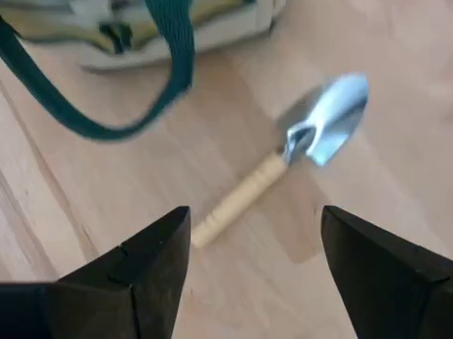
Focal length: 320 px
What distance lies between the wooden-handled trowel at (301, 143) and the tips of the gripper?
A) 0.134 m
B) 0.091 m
A
